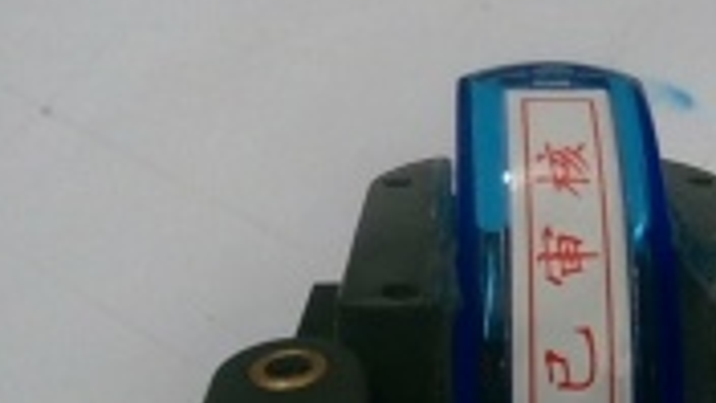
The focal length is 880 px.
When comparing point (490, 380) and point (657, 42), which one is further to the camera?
point (657, 42)

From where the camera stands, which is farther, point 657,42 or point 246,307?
point 657,42

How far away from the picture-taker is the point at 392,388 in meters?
0.082

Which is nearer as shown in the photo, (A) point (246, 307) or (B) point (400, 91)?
(A) point (246, 307)

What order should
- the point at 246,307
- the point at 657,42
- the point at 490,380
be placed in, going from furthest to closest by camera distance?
the point at 657,42 → the point at 246,307 → the point at 490,380

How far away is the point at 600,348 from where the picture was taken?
87 millimetres

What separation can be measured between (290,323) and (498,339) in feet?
0.290

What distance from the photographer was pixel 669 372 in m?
0.087

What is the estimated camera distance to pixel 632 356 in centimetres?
8.7

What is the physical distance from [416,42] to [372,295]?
5.23 inches

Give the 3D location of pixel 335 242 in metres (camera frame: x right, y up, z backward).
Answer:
(-0.004, -0.008, -0.182)

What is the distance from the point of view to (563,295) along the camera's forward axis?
8.9 cm

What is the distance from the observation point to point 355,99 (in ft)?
0.659

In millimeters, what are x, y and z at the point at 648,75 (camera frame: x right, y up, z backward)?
(66, 29, -195)

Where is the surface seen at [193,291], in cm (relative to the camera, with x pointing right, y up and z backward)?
(-3.2, -1.8, -18.0)

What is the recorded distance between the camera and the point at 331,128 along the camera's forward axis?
19.7cm

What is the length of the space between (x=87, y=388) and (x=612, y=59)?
0.428 feet

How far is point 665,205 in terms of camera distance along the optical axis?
0.307 feet

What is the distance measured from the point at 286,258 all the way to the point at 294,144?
0.028 meters

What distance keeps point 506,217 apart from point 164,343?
0.329 feet

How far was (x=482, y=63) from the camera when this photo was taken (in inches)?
7.96

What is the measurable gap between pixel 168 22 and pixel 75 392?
0.092m

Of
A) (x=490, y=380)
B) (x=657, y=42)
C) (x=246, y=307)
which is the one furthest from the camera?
(x=657, y=42)
